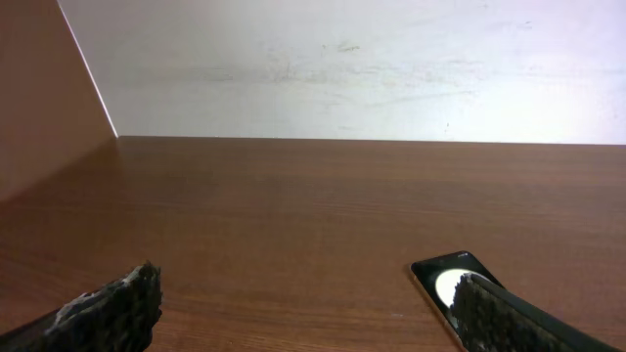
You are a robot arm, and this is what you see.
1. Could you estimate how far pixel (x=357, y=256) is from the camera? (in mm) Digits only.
349
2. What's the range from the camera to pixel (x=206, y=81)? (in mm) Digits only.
613
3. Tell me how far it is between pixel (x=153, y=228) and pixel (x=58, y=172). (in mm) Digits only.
304
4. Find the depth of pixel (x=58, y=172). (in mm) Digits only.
567
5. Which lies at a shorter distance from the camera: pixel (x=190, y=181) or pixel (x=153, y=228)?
pixel (x=153, y=228)
